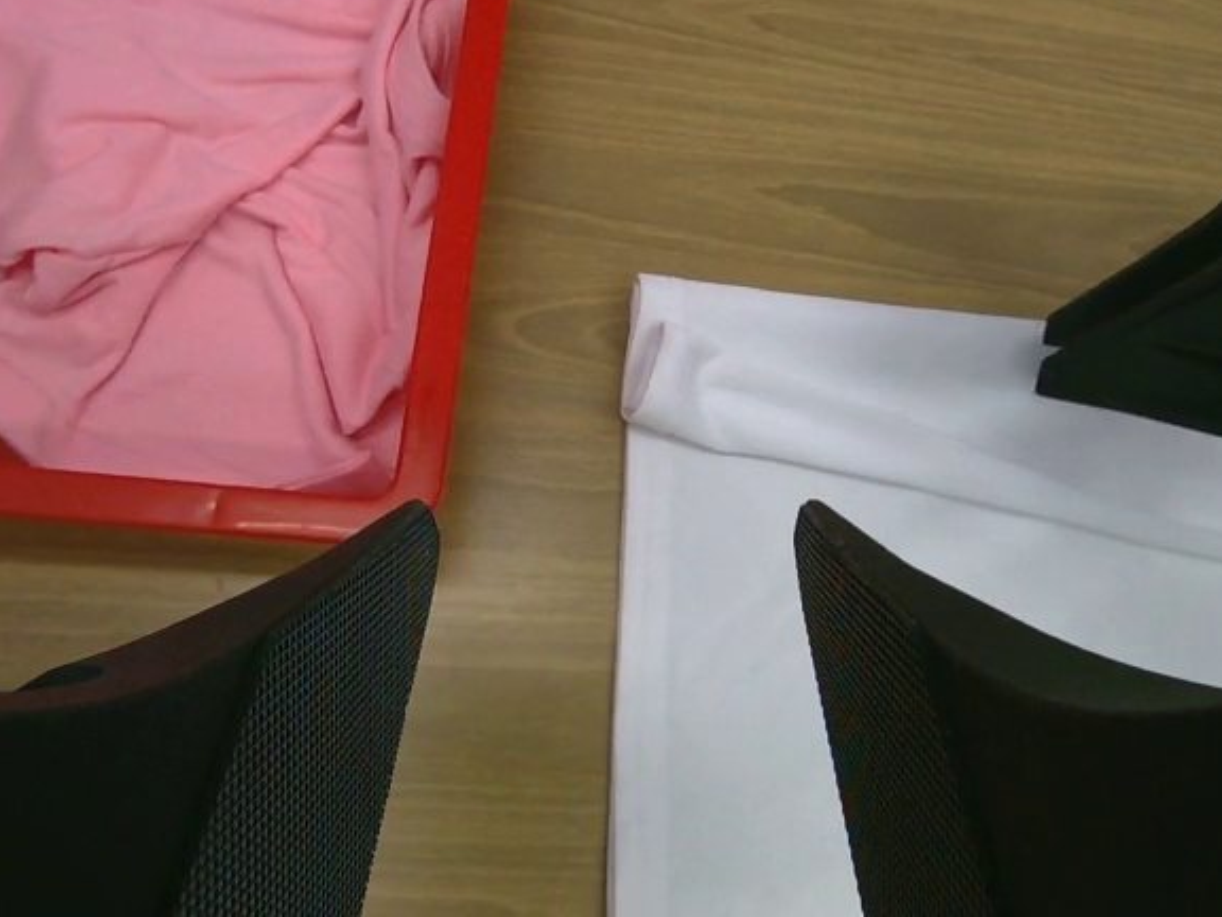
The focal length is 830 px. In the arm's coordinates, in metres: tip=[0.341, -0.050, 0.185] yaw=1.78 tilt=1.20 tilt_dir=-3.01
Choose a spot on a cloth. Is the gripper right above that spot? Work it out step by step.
Cloth: at (204, 79)
Where the gripper would land: (548, 609)
Gap right in the picture ≈ -0.143 m
Gap up in the picture ≈ 0.202 m
Picture right, in the arm's axes = (cos(yaw), sin(yaw)) = (cos(1.78), sin(1.78)) = (-0.208, 0.978)
Picture up, in the arm's axes = (-sin(yaw), cos(yaw)) = (-0.978, -0.208)
Move = gap right × picture right + gap up × picture up = -0.143 × (-0.208, 0.978) + 0.202 × (-0.978, -0.208) = (-0.168, -0.182) m
Target = tip + move = (0.341, -0.050) + (-0.168, -0.182) = (0.173, -0.232) m
Distance to move = √((-0.168)² + (-0.182)²) = 0.248 m
Lined up (within 0.02 m)? 0.248 ≥ 0.02, so no
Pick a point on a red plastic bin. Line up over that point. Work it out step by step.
Red plastic bin: at (7, 487)
Where the gripper would land: (548, 609)
Gap right in the picture ≈ -0.148 m
Gap up in the picture ≈ 0.023 m
Picture right, in the arm's axes = (cos(yaw), sin(yaw)) = (cos(1.78), sin(1.78)) = (-0.208, 0.978)
Picture up, in the arm's axes = (-sin(yaw), cos(yaw)) = (-0.978, -0.208)
Move = gap right × picture right + gap up × picture up = -0.148 × (-0.208, 0.978) + 0.023 × (-0.978, -0.208) = (0.008, -0.150) m
Target = tip + move = (0.341, -0.050) + (0.008, -0.150) = (0.349, -0.200) m
Distance to move = √(0.008² + (-0.150)²) = 0.150 m
Lined up before the move (within 0.02 m)? 0.150 ≥ 0.02, so no
